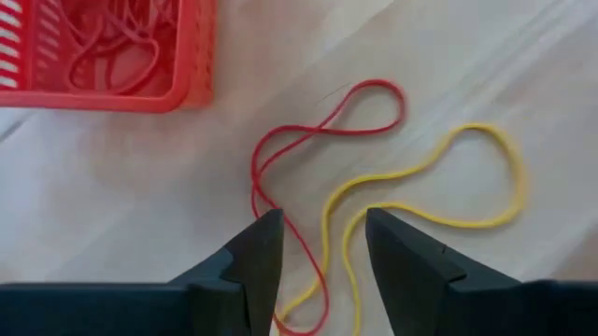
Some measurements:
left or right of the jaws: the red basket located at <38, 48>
Left.
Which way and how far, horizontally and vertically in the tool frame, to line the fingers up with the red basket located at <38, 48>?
Left 13.1 cm, up 6.1 cm.
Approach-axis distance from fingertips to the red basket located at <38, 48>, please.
5.1 cm.
